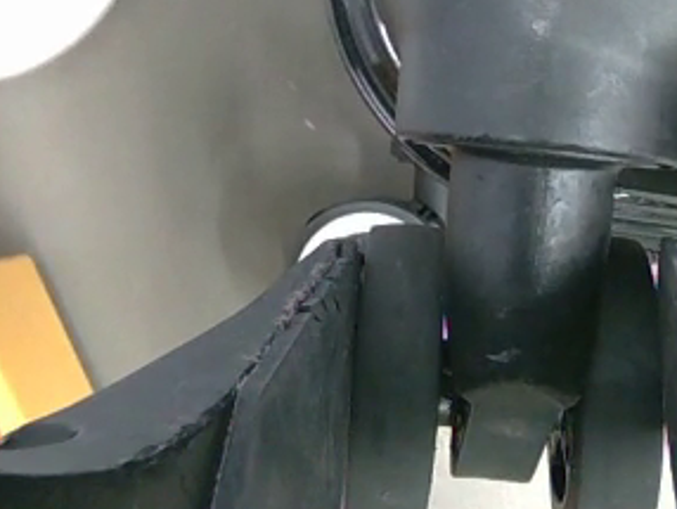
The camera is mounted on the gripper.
Depth estimate for the point at (552, 31), please.
Answer: 11.3 cm.
Between the point at (228, 384) and the point at (583, 98), which is at greater depth?
Answer: The point at (583, 98).
What depth would a depth sensor at the camera report for the point at (614, 72)?
Answer: 11.4 cm.
The point at (318, 159) and the point at (474, 114): which one is nearer to the camera?
Answer: The point at (474, 114).
How far would I have to move to get from the point at (614, 72) to the point at (228, 384) in a straight line?
Answer: 6.3 cm.
Could you estimate how far the point at (102, 117) is from the camera?
Answer: 34.7 cm.
